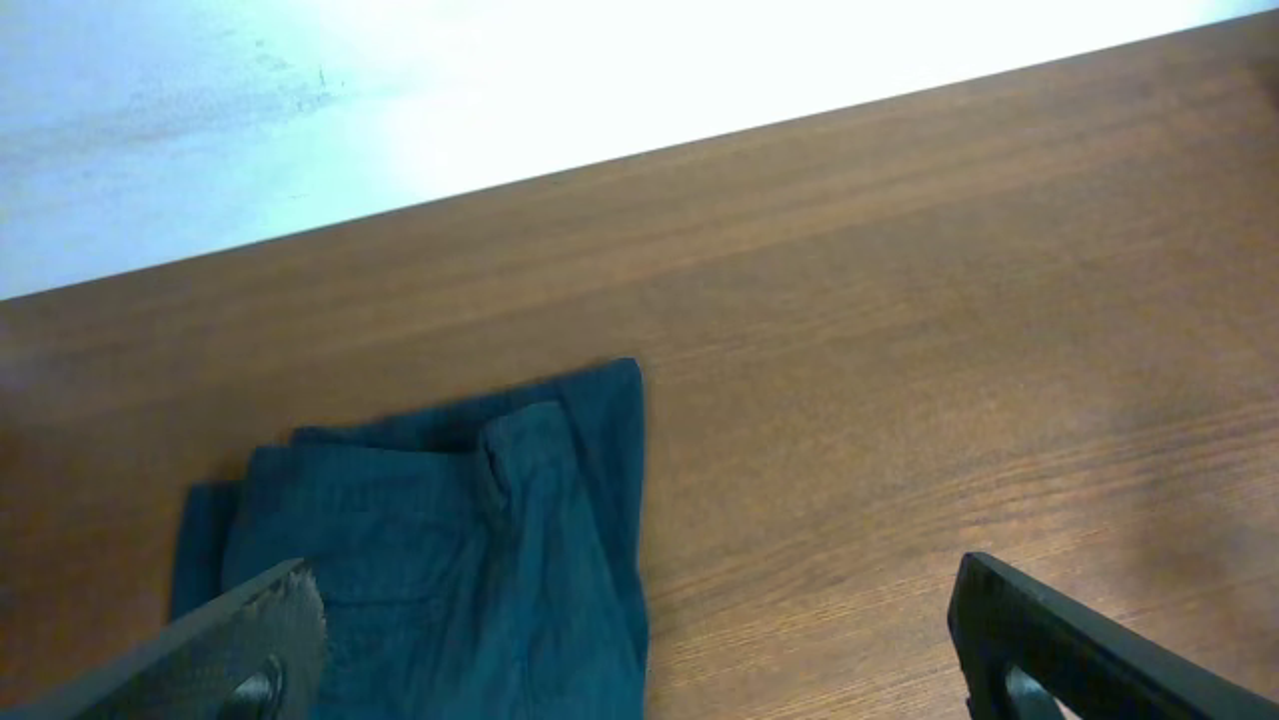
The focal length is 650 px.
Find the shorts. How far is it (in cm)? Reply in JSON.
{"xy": [442, 541], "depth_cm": 39.2}
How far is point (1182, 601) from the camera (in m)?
0.389
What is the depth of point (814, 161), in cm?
60.7
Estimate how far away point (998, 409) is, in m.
0.463
